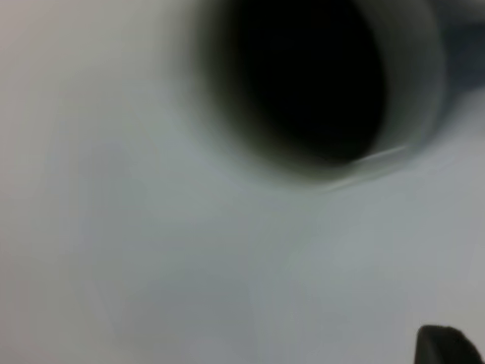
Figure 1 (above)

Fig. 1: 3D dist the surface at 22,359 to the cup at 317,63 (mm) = 380
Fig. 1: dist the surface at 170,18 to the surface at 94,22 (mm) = 50
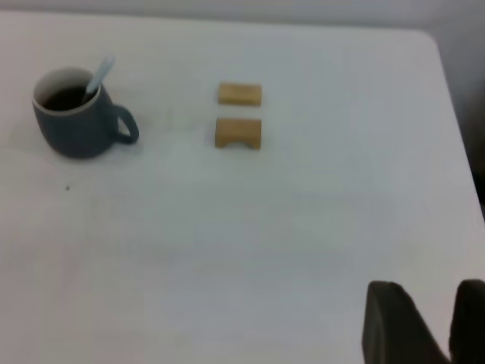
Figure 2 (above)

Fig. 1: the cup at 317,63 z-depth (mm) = 279
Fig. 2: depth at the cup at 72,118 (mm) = 546
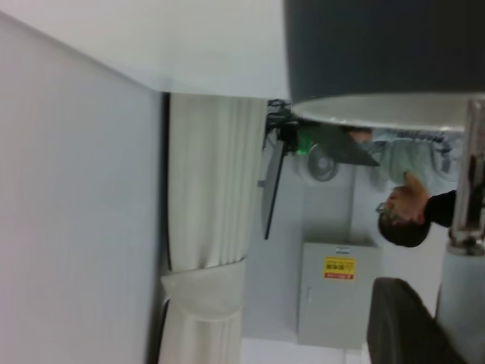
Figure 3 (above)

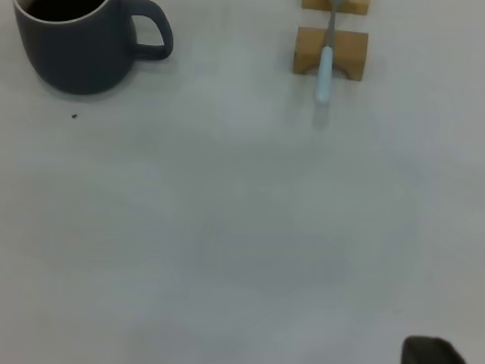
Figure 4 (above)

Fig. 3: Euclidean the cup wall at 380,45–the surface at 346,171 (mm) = 3478
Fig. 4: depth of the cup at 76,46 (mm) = 532
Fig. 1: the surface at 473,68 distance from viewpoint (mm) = 246
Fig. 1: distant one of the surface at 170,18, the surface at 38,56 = surface at 38,56
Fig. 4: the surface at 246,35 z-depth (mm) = 629
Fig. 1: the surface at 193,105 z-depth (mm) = 322
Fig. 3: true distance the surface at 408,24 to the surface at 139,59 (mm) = 484
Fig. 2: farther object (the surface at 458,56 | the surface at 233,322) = surface at 458,56
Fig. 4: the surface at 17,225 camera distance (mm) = 527
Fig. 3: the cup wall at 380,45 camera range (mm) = 82
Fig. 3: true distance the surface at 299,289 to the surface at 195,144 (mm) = 2866
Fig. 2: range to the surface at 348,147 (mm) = 657
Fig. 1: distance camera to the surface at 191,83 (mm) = 318
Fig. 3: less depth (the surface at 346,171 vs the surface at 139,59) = surface at 139,59
